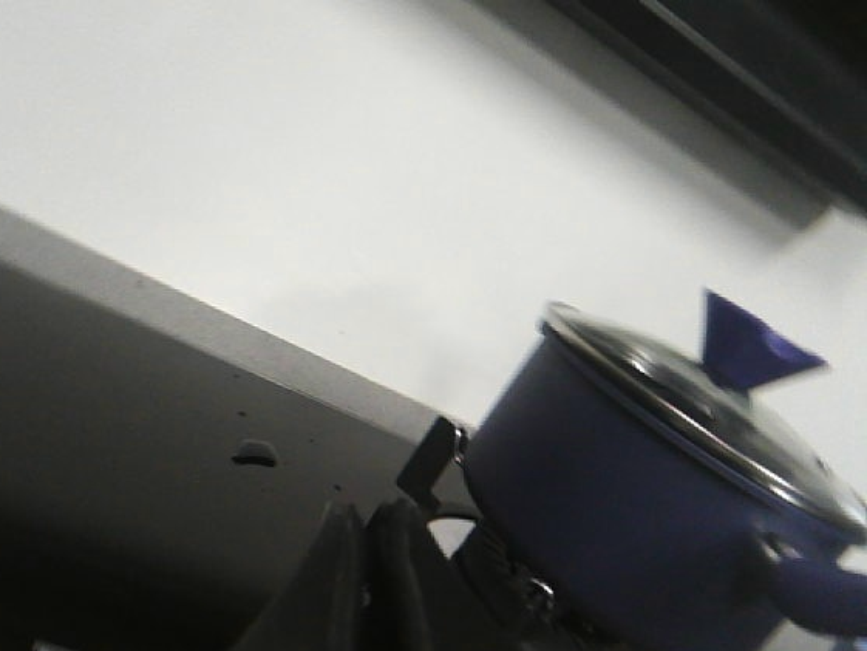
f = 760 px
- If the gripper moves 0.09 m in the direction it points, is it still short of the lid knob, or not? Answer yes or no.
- Yes.
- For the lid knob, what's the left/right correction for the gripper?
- 0.160 m to the right or so.
